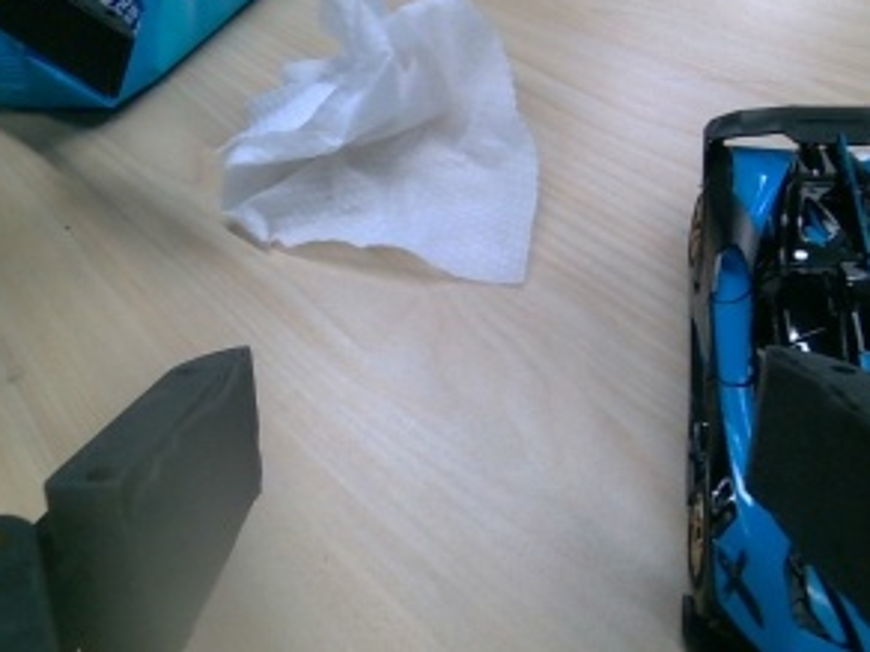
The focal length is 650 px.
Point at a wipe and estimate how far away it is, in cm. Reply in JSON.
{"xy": [379, 156], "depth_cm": 23.3}
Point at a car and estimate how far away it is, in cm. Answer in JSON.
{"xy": [844, 263], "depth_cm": 14.5}
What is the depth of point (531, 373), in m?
0.175
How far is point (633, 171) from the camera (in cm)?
21.9
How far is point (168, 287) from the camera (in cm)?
21.3
